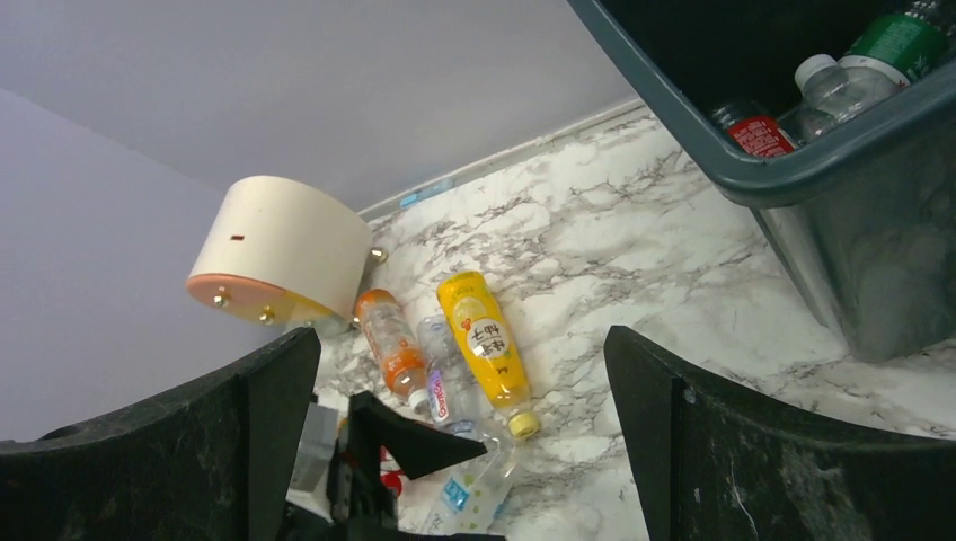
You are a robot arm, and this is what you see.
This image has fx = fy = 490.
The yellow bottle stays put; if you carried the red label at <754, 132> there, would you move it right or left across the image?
Left
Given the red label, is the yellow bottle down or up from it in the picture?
Down
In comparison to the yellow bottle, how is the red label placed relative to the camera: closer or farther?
Closer
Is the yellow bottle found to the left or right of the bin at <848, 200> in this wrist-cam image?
Left
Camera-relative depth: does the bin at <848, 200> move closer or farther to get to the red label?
Farther
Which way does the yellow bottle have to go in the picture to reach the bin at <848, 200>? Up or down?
Up
